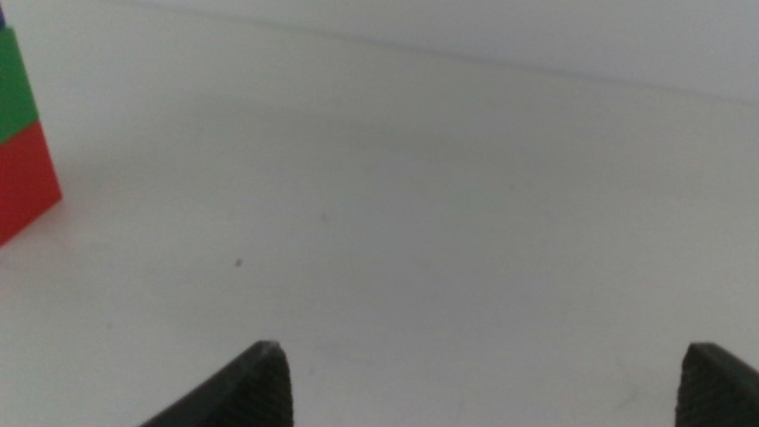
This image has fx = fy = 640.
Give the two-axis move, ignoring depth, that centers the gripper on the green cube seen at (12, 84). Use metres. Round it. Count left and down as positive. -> (+0.23, -0.02)
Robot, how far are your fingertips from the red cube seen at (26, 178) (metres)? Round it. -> 0.34
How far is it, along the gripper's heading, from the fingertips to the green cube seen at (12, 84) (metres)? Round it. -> 0.23
